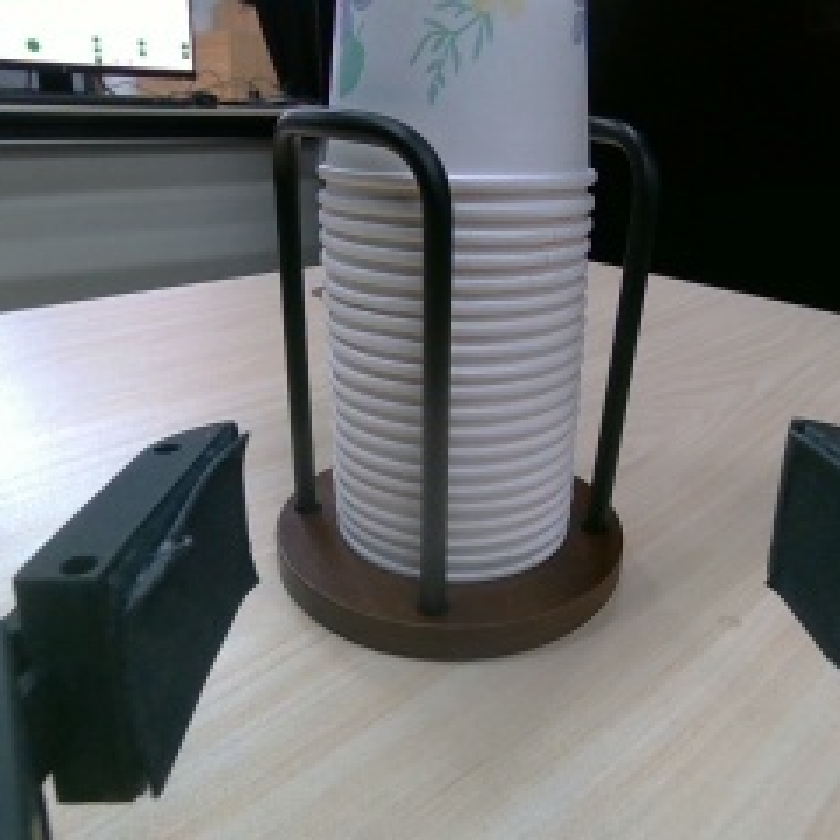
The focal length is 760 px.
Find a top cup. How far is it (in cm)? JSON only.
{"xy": [456, 64], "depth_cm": 16.3}
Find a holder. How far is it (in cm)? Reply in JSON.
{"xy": [435, 621], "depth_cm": 19.5}
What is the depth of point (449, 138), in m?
0.167
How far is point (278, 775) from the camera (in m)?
0.163
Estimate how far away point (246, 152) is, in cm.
178.9
